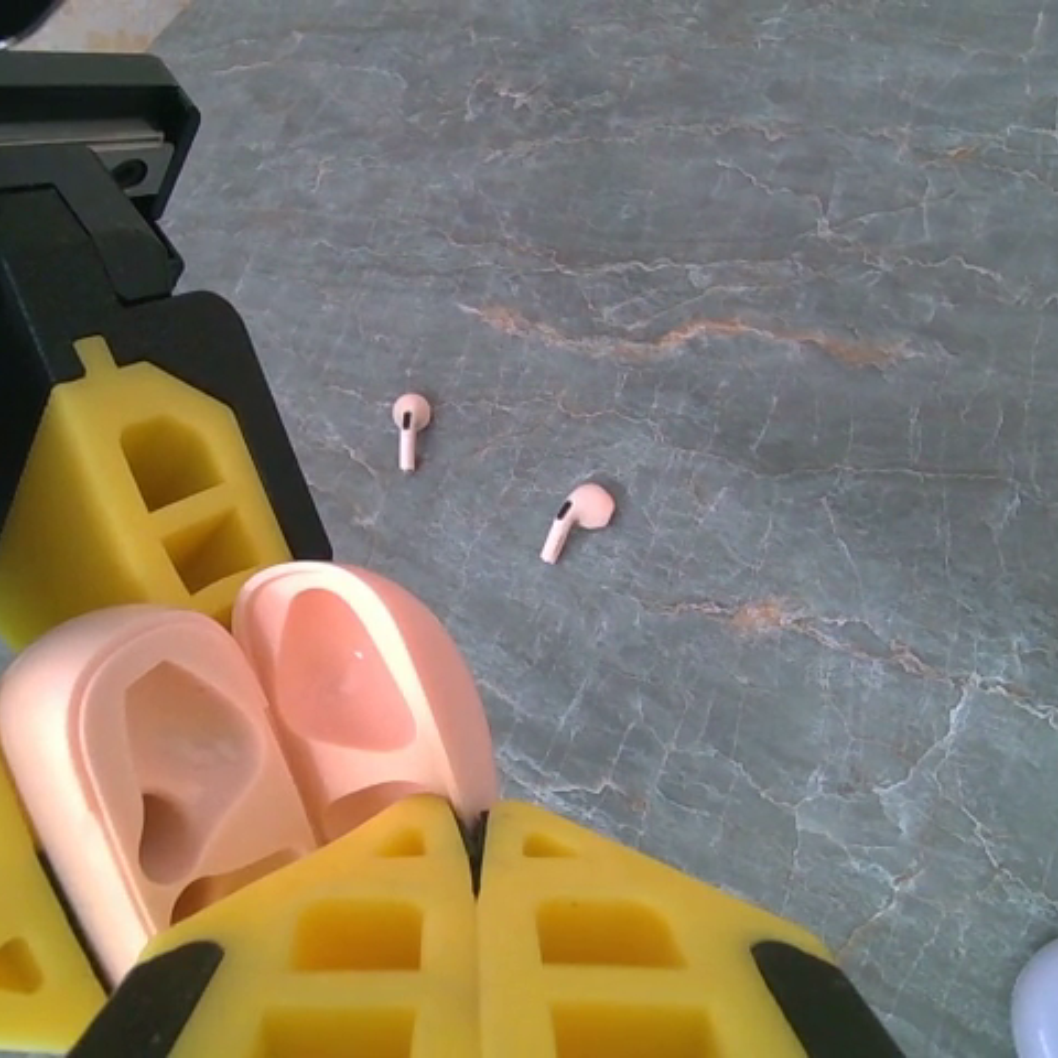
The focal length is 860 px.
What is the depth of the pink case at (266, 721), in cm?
7.9
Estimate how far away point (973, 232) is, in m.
0.297
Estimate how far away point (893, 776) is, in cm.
24.6
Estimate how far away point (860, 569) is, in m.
0.270
